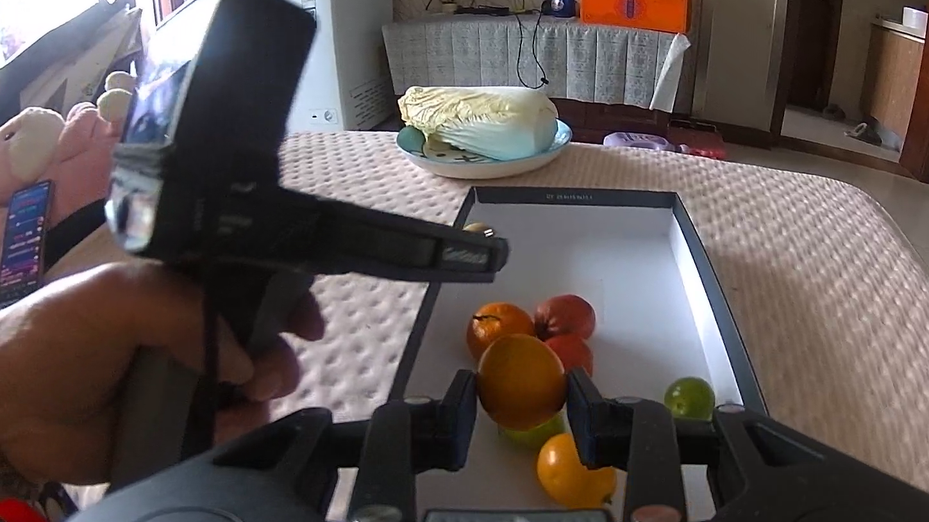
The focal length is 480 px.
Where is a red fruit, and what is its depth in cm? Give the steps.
Pixel: (565, 314)
Edges: (535, 318), (595, 315)
Size in the image = sqrt((595 - 535)^2 + (318 - 315)^2) = 60 px
Real size ≈ 3.5 cm
Distance from the camera = focal length * real size / size in the image = 480 * 3.5 / 60 = 28.0 cm
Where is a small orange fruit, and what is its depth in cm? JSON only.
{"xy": [576, 487], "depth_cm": 18.2}
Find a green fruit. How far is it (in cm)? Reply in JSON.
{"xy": [690, 395], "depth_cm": 22.4}
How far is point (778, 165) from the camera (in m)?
1.894
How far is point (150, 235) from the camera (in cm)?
9.0
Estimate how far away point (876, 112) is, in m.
2.433
